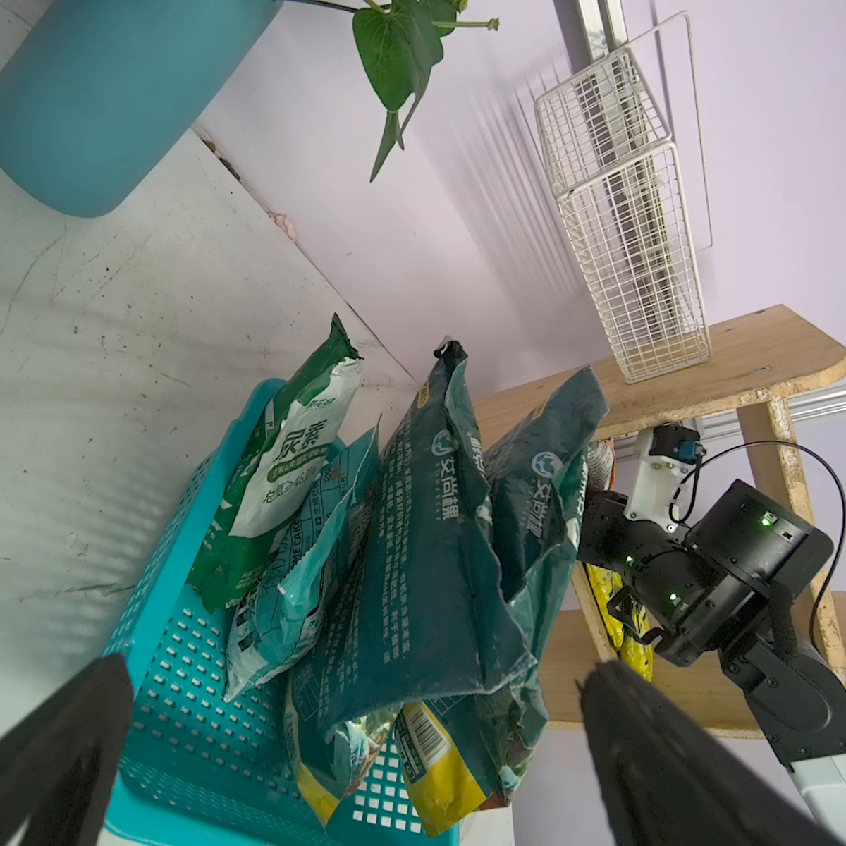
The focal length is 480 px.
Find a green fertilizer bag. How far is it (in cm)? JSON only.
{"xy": [284, 456], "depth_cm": 29.3}
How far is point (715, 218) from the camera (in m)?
0.55
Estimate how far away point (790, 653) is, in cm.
33.8
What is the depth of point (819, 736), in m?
0.32
